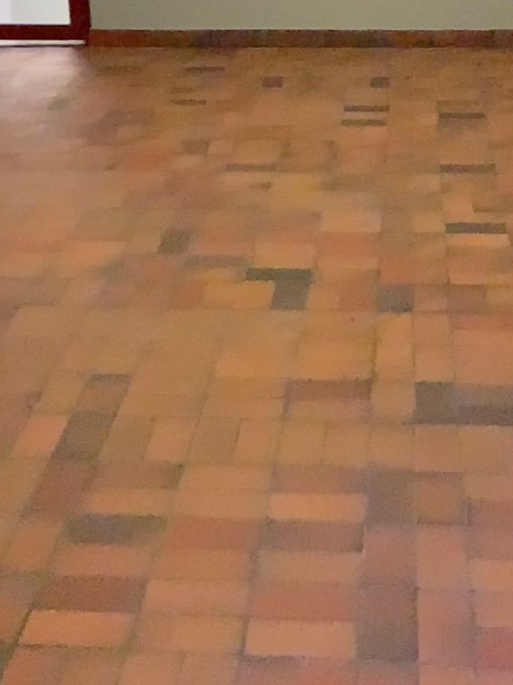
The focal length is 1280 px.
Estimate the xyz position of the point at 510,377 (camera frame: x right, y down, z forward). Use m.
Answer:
(0.63, 0.09, 3.21)

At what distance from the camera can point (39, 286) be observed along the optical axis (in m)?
3.79

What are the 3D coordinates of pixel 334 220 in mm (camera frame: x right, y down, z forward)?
(260, -398, 4208)

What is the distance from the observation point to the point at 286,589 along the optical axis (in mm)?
2481

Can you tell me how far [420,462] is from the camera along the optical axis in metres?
2.87

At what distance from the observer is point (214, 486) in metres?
2.81

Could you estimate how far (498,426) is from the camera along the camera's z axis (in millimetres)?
2997

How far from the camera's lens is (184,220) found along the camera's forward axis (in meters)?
4.25

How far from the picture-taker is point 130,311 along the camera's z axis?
3.61 meters

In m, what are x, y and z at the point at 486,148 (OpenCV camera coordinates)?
(0.88, -0.74, 4.84)

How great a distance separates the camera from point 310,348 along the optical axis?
3.38 m

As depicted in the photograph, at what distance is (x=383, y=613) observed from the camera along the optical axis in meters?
2.41
